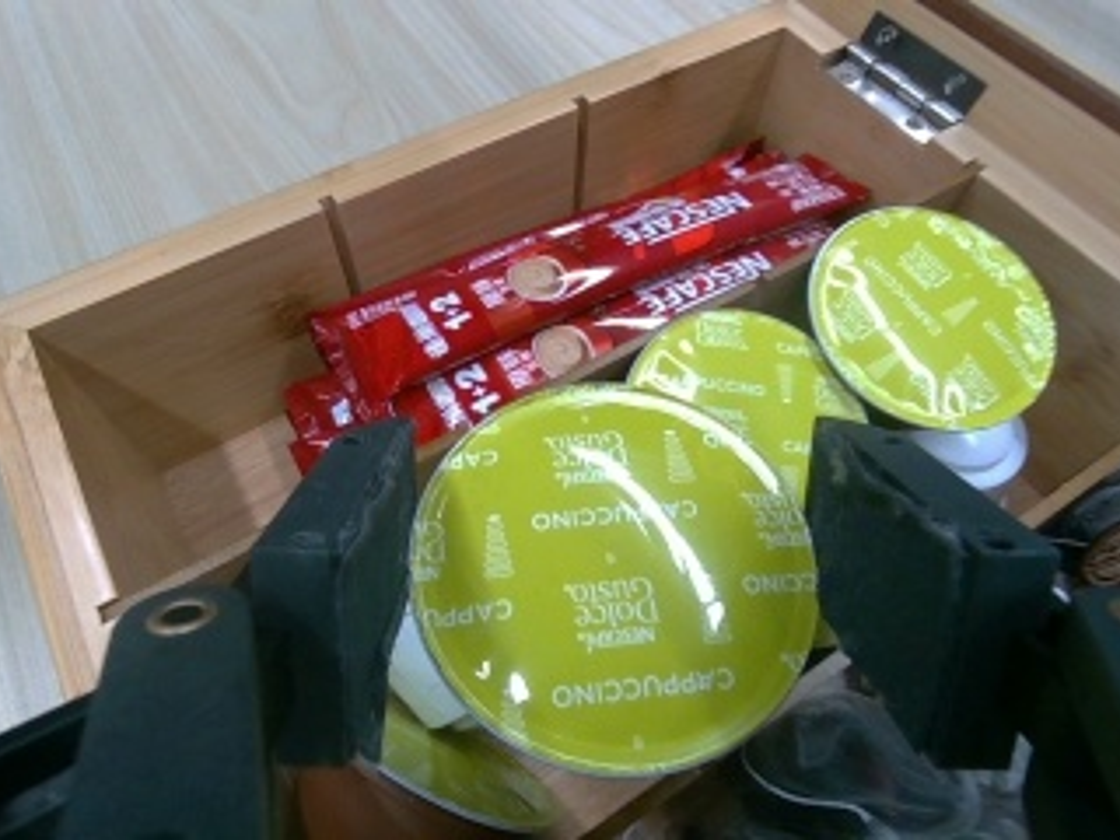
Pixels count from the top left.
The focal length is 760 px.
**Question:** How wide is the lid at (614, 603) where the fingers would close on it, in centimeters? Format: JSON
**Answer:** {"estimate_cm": 4.6}

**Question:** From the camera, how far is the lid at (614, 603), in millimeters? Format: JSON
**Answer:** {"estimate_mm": 85}

